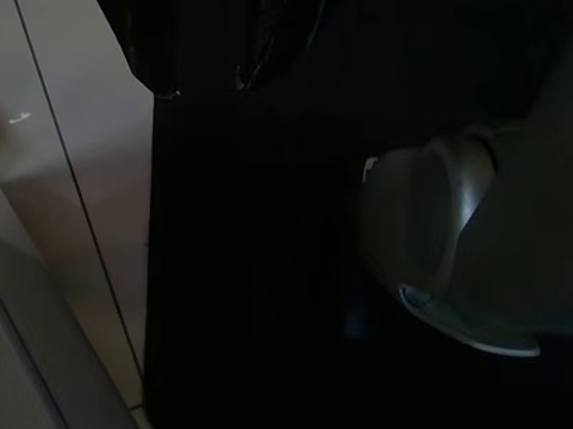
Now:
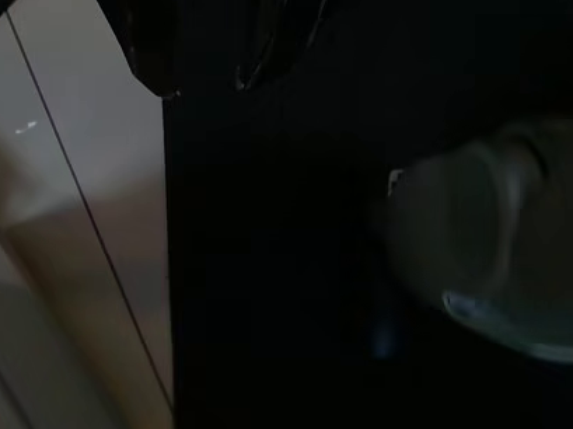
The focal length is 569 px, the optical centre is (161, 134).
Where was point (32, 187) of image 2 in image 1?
[21, 153]
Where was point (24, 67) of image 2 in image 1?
[21, 35]
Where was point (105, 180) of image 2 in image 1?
[93, 152]
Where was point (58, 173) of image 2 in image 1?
[47, 141]
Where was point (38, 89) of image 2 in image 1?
[34, 57]
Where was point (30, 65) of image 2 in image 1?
[27, 33]
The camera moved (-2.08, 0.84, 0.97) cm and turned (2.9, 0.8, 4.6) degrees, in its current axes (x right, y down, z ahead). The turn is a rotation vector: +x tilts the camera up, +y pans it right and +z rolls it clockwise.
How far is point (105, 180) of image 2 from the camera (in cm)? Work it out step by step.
In image 1: (93, 152)
Lens distortion: small
Corrected for the turn = (93, 152) rotated by (-2.9, -0.8, -4.6) degrees = (88, 187)
Parallax in x = 88 - 105 = -17 px
Pixels from centre = 88 - 161 = -73 px
Depth = (focal length × move right - pixels from centre × move ahead) / parallax = (569 × (-2.08) - (-73) × 0.97) / (-17) = (-1183.52 - (-70.81)) / (-17) = -1112.71 / (-17) = 65.5 cm
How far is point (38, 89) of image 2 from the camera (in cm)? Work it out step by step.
In image 1: (34, 57)
Lens distortion: small
Corrected for the turn = (34, 57) rotated by (-2.9, -0.8, -4.6) degrees = (22, 97)
Parallax in x = 22 - 38 = -16 px
Pixels from centre = 22 - 161 = -139 px
Depth = (focal length × move right - pixels from centre × move ahead) / parallax = (569 × (-2.08) - (-139) × 0.97) / (-16) = (-1183.52 - (-134.83)) / (-16) = -1048.69 / (-16) = 65.5 cm
